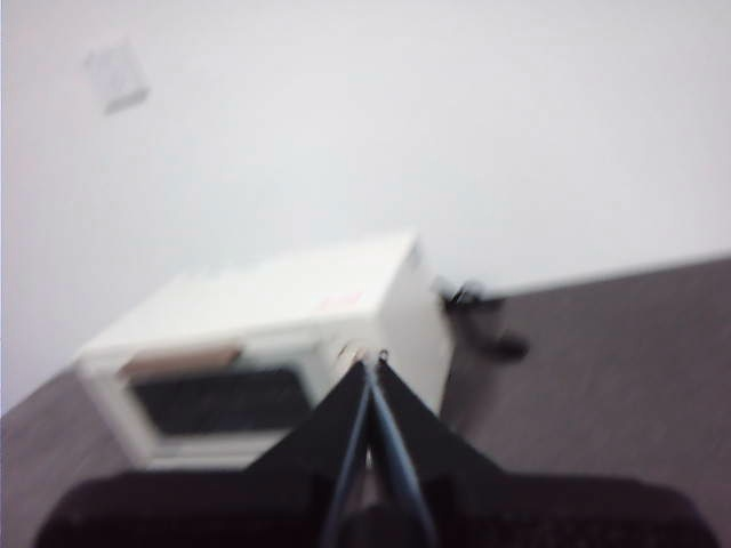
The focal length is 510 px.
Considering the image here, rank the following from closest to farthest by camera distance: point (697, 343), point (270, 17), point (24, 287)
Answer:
point (697, 343), point (270, 17), point (24, 287)

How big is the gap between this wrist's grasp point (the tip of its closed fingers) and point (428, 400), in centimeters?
46.9

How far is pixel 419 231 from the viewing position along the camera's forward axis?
84.4 cm

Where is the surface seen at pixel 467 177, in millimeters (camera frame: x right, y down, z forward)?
(144, -147, 795)

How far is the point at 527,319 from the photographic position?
0.779 metres

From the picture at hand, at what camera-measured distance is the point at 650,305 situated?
71.1 centimetres

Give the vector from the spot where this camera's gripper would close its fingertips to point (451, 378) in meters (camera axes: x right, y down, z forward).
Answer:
(0.102, 0.115, 0.546)

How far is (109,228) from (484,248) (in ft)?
2.241

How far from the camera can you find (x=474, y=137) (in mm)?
769

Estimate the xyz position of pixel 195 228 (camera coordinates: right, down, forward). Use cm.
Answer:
(-32.1, -7.8, 92.7)

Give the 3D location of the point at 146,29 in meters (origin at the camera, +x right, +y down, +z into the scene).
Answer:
(-0.359, -0.384, 0.816)

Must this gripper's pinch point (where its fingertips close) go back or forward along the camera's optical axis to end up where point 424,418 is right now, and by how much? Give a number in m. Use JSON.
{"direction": "back", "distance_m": 0.035}

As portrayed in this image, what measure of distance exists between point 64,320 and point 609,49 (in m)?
1.082

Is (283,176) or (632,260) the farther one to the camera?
(283,176)

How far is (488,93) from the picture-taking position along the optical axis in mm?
741

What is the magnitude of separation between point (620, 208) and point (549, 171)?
4.61 inches

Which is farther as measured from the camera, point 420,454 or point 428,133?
point 428,133

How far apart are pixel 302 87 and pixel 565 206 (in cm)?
44.2

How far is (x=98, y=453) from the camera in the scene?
76.4cm

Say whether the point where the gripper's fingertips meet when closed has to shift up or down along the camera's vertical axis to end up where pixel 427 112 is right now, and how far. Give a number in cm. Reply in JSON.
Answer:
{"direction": "up", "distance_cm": 26.5}

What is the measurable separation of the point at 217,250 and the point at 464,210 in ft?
1.467

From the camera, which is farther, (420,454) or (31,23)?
(31,23)

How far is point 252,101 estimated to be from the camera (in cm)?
82.3

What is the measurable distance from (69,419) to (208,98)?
23.89 inches

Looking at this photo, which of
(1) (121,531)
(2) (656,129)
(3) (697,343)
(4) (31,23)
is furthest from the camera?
(4) (31,23)

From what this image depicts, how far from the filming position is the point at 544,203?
78.4cm

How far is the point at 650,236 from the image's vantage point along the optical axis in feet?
2.525
